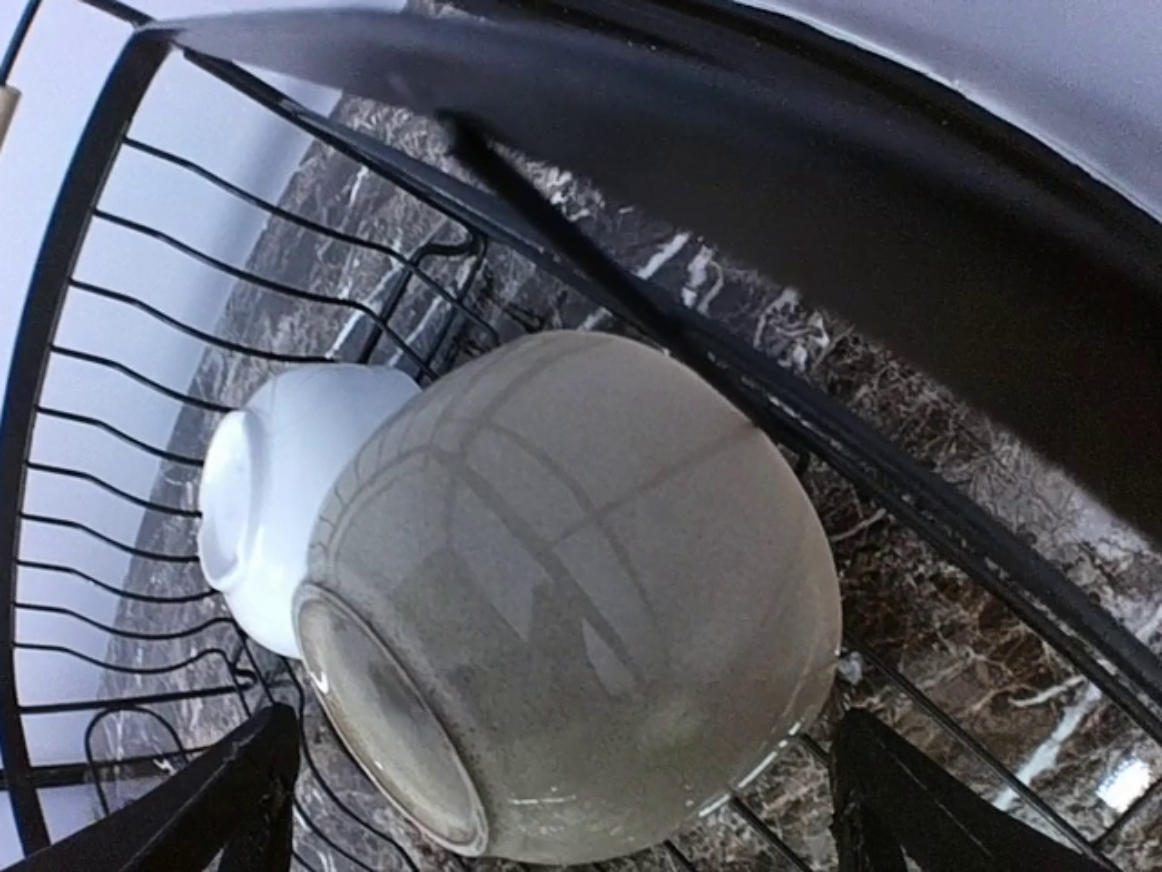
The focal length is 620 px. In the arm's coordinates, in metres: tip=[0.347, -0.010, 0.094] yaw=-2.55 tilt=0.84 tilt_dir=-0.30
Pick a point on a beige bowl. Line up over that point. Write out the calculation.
Beige bowl: pixel (567, 607)
Spot straight below the gripper: (566, 752)
Error right in the picture: about 0.004 m
Error up in the picture: about 0.026 m
Picture right, in the arm's axes = (cos(yaw), sin(yaw)) = (cos(-2.55), sin(-2.55)) = (-0.830, -0.558)
Picture up, in the arm's axes = (-sin(yaw), cos(yaw)) = (0.558, -0.830)
Move = error right * picture right + error up * picture up = 0.004 * (-0.830, -0.558) + 0.026 * (0.558, -0.830) = (0.011, -0.024) m
New position = tip + move = (0.347, -0.010) + (0.011, -0.024) = (0.358, -0.034) m
Length of the move = sqrt(0.011^2 + (-0.024)^2) = 0.026 m
Lined up before the move (within 0.02 m)? 0.026 >= 0.02, so no
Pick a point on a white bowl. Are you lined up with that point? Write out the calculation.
White bowl: pixel (276, 455)
Spot straight below the gripper: (566, 752)
Error right in the picture: about -0.107 m
Error up in the picture: about 0.060 m
Picture right, in the arm's axes = (cos(yaw), sin(yaw)) = (cos(-2.55), sin(-2.55)) = (-0.830, -0.558)
Picture up, in the arm's axes = (-sin(yaw), cos(yaw)) = (0.558, -0.830)
Move = error right * picture right + error up * picture up = -0.107 * (-0.830, -0.558) + 0.060 * (0.558, -0.830) = (0.122, 0.010) m
New position = tip + move = (0.347, -0.010) + (0.122, 0.010) = (0.469, 0.000) m
Length of the move = sqrt(0.122^2 + 0.010^2) = 0.122 m
Lined up (within 0.02 m)? 0.122 >= 0.02, so no
